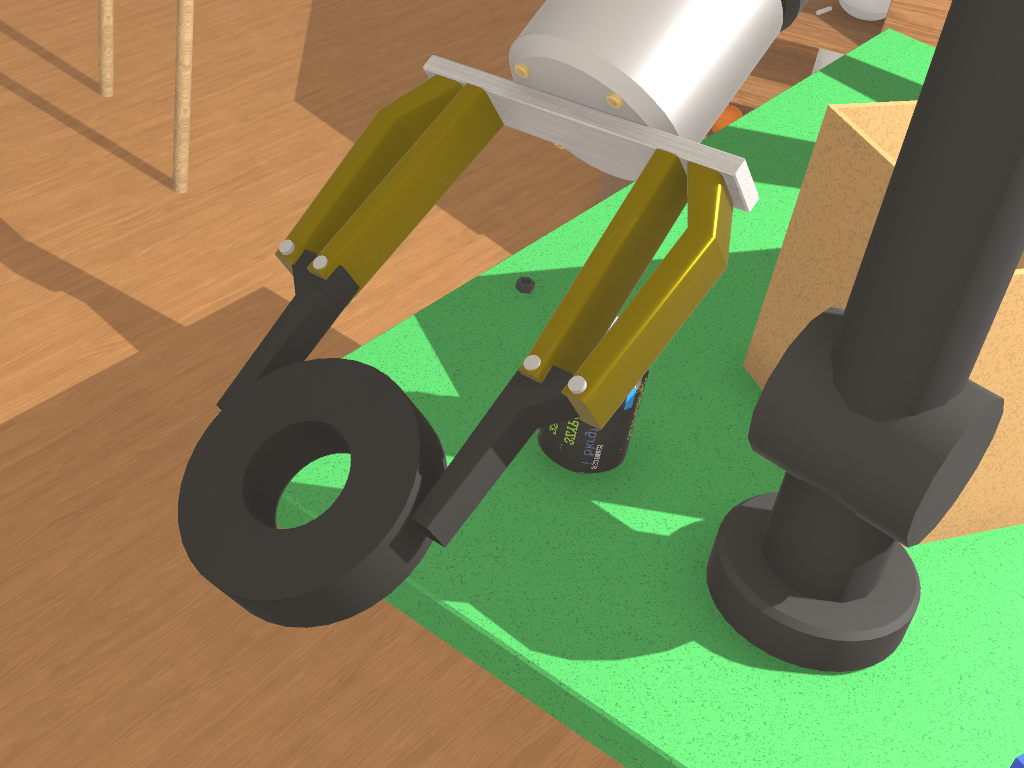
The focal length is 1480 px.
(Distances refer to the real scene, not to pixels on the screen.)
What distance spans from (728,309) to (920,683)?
1.246 feet

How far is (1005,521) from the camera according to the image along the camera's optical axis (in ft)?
3.304

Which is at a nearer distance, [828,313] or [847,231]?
[828,313]

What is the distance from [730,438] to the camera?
1040 mm

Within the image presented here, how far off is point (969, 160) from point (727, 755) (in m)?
0.347

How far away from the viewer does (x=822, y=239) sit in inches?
39.44

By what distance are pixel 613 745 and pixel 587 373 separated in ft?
1.649

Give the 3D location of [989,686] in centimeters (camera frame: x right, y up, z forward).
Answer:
(28.8, -18.2, 89.0)

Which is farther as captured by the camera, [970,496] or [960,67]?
[970,496]

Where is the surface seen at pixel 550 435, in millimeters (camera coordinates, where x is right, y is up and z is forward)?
(25, -34, 973)

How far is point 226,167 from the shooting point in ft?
9.263

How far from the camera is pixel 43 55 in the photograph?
3.051 metres

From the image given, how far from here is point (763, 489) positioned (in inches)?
39.43

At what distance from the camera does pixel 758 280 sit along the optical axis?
121.1cm

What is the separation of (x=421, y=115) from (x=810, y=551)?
0.489 metres

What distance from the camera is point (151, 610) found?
193.0 centimetres

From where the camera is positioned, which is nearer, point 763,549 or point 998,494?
point 763,549
